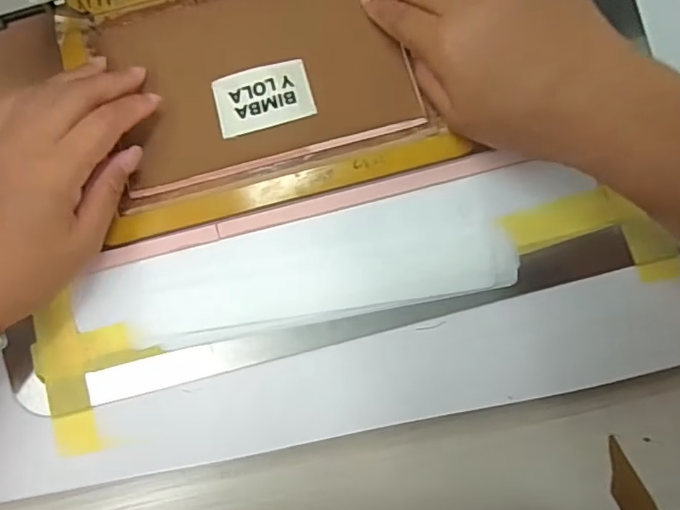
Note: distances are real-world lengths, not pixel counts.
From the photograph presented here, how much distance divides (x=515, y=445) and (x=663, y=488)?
0.252ft

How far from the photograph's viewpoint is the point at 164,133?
32.0 cm

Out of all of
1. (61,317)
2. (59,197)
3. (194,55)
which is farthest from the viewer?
(194,55)

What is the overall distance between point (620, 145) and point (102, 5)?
302mm

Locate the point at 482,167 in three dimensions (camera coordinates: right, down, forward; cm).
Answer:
(7.7, -5.0, 32.0)

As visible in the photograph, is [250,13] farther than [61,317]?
Yes

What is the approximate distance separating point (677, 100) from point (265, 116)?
20.1 centimetres

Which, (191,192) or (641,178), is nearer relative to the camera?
(641,178)

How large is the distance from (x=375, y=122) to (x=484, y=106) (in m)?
0.068

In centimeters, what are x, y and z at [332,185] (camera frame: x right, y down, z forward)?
(-0.6, -4.1, 32.4)

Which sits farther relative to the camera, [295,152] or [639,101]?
[295,152]

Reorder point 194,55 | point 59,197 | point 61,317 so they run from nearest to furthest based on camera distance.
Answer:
point 59,197
point 61,317
point 194,55

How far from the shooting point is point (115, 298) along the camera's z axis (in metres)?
0.305

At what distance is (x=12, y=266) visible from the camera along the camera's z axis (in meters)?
0.243

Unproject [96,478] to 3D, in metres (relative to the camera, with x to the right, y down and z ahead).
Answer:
(-0.140, 0.127, 0.296)

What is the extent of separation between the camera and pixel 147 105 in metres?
0.289

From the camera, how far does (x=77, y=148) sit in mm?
255

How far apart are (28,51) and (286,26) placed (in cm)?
16.6

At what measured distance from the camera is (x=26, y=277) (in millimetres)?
249

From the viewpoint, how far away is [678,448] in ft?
1.097

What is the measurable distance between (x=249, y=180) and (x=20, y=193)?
0.416 feet

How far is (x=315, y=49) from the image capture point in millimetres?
336

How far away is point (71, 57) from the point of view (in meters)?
0.320
